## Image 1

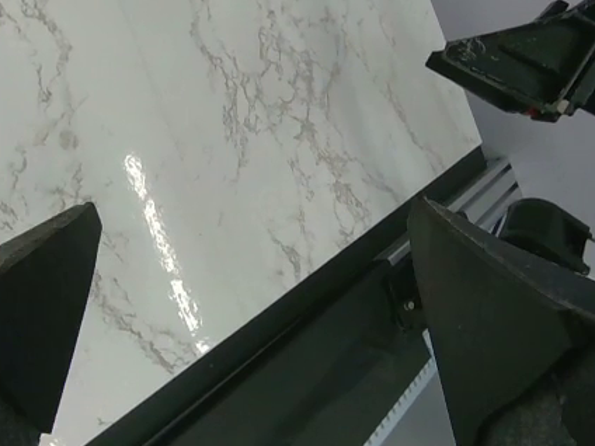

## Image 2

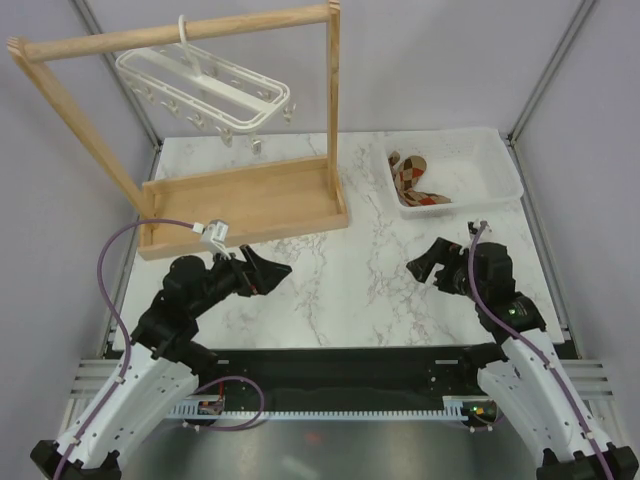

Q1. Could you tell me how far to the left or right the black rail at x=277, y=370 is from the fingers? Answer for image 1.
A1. 0.7 inches to the right.

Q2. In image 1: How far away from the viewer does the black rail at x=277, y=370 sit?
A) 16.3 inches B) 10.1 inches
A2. A

